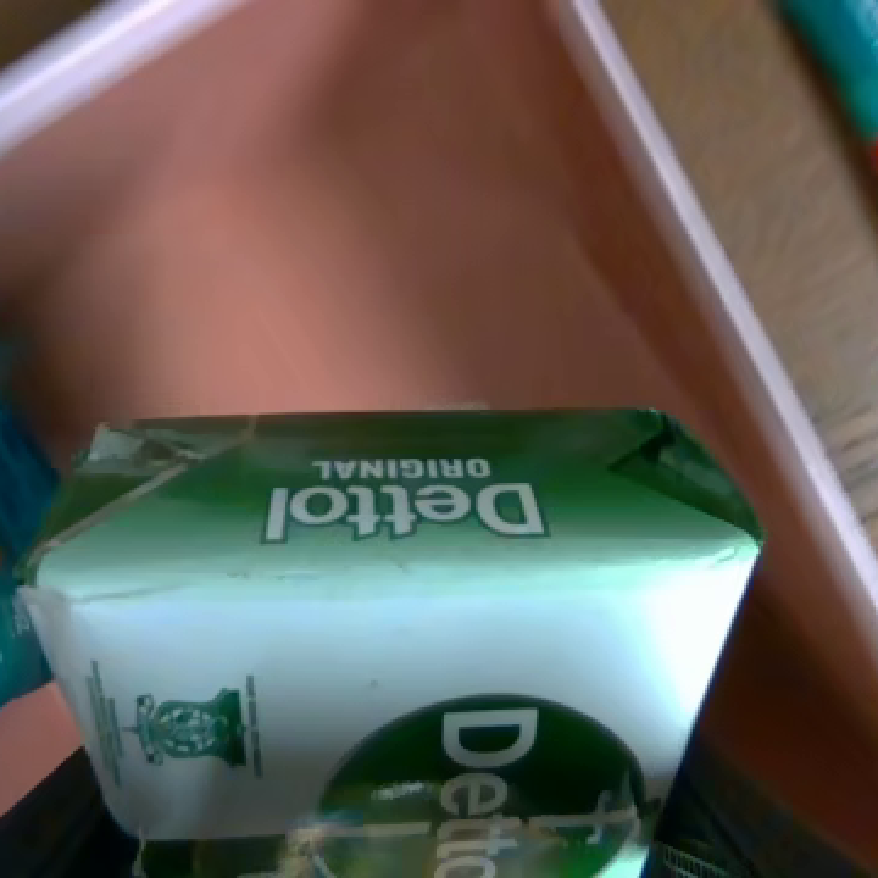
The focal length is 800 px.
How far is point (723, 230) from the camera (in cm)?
19.9
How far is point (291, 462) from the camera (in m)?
0.065
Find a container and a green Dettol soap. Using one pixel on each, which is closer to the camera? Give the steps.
Container: pixel (281, 206), depth ≈ 20.5 cm
Green Dettol soap: pixel (384, 610), depth ≈ 5.4 cm
Depths: 5.4 < 20.5
Closer: green Dettol soap
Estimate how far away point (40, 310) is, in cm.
21.3
